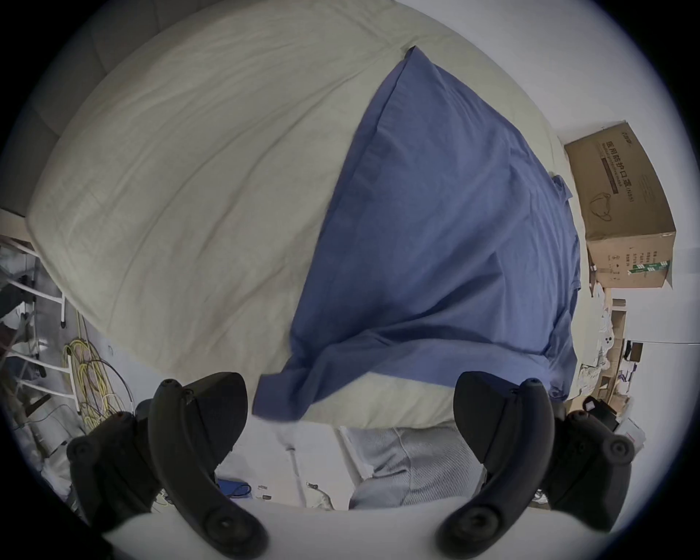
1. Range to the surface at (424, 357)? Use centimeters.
17.0 centimeters, roughly.
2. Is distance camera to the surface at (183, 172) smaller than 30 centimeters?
yes
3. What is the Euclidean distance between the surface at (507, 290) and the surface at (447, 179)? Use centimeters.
My estimate is 15.0 centimeters.
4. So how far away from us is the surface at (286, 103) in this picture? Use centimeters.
About 14.4 centimeters.
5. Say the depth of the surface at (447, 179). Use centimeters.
18.8 centimeters or so.
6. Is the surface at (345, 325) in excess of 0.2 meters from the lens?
no
